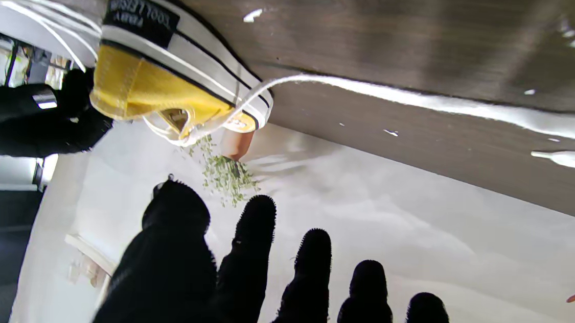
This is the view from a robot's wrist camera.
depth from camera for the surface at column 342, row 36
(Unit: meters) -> 0.124 m
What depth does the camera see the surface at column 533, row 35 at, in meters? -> 0.078 m
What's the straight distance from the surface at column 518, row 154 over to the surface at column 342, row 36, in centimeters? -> 16.9 cm
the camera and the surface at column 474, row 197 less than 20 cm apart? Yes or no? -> no
